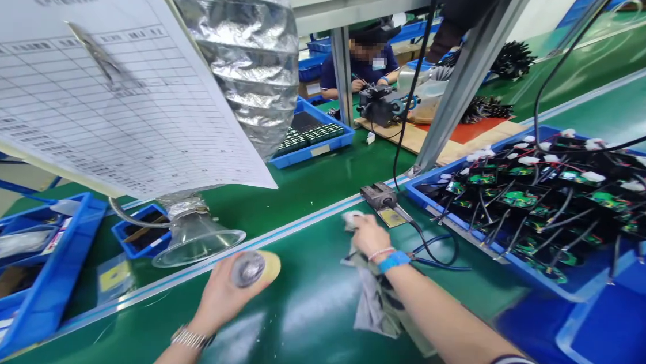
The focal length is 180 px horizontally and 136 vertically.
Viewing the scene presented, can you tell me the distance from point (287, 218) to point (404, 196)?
1.581 feet

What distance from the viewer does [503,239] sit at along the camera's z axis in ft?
1.215

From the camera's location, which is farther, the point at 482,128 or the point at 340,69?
the point at 482,128

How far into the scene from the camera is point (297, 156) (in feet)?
2.282

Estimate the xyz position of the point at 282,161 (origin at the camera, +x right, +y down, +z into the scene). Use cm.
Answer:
(-15.0, -9.7, 68.3)

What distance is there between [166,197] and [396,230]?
58.5 centimetres

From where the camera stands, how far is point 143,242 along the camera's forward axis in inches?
21.64

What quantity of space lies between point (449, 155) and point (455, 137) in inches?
6.92

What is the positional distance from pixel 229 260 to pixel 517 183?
607 mm

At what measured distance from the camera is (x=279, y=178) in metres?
0.729

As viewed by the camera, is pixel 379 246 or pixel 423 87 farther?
pixel 423 87

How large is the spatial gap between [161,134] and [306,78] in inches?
111.74

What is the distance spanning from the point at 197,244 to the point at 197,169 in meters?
0.332

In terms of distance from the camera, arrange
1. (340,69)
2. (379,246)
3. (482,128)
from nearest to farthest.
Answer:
(379,246), (340,69), (482,128)

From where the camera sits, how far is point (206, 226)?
446mm

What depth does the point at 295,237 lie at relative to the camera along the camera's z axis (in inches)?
19.92

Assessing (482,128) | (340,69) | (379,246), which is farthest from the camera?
(482,128)

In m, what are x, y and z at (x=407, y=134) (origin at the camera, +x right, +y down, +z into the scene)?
(0.350, -0.254, 0.742)

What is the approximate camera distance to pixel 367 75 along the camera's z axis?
3.728ft

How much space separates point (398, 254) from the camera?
12.11 inches

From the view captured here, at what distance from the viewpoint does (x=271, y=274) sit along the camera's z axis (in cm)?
32.7

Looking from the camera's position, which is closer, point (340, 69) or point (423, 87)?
point (340, 69)

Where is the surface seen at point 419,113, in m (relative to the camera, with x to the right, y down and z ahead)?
(0.407, -0.376, 0.764)
